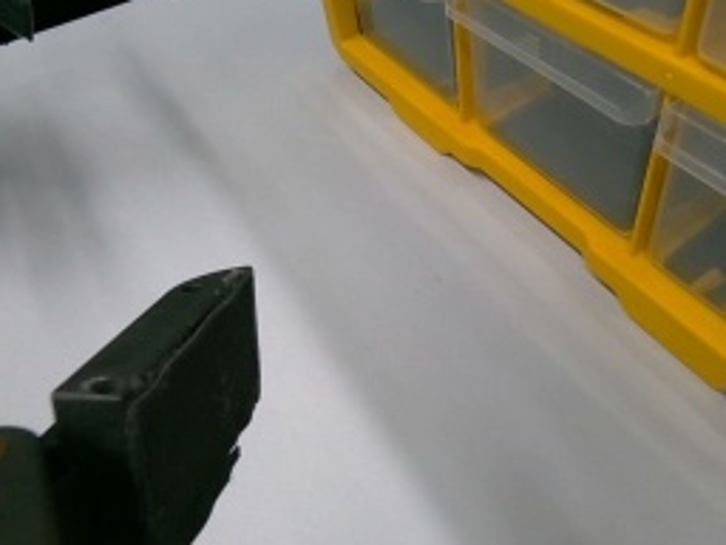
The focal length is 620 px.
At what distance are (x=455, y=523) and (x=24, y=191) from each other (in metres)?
0.323

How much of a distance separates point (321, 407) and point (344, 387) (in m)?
0.013

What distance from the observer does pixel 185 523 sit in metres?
0.078

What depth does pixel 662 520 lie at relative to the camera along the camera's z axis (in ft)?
0.683

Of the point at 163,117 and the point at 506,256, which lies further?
the point at 163,117

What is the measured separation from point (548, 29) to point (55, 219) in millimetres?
292

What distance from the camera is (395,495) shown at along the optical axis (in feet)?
0.768

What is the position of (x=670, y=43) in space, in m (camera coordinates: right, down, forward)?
(0.099, -0.073, 0.186)

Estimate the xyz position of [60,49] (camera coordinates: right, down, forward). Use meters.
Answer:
(-0.233, -0.174, 0.501)

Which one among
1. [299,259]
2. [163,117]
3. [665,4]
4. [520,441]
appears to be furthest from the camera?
[163,117]

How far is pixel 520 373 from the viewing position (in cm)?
25.5

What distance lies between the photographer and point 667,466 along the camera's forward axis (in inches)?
8.61

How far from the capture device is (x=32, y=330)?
0.321 meters

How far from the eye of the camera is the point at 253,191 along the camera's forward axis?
14.09 inches

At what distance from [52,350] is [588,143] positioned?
26.5 centimetres

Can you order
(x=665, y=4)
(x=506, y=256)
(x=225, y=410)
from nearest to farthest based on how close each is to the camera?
(x=225, y=410) < (x=665, y=4) < (x=506, y=256)

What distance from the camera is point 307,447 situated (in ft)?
0.831

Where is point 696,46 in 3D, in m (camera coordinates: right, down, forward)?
(0.102, -0.069, 0.177)

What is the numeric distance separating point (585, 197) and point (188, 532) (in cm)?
23.5

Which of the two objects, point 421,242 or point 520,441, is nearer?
point 520,441

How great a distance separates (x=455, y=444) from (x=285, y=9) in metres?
0.382

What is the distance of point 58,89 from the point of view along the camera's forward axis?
465 mm
